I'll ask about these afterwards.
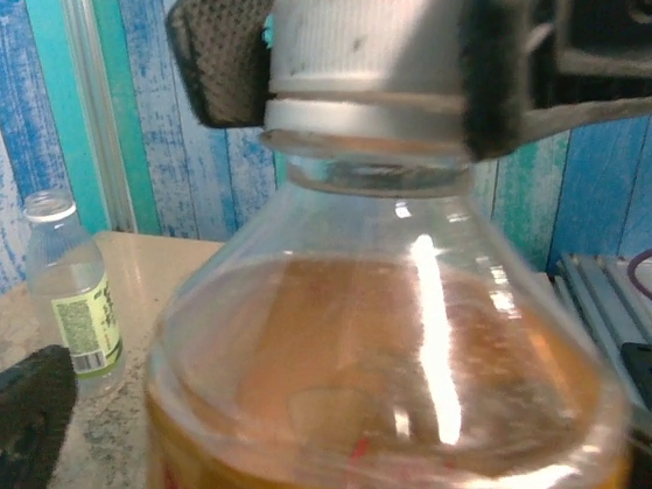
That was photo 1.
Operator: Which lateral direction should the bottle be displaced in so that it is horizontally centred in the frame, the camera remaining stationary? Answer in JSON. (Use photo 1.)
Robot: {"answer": "right"}
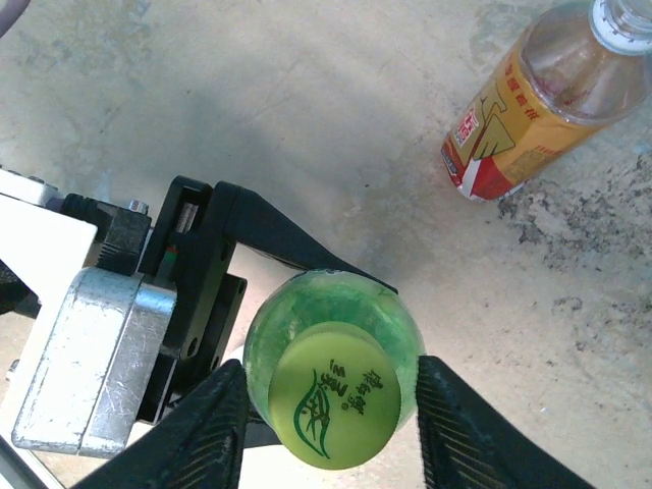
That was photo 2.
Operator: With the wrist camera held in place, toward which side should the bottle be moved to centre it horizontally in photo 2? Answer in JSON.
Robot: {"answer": "left"}
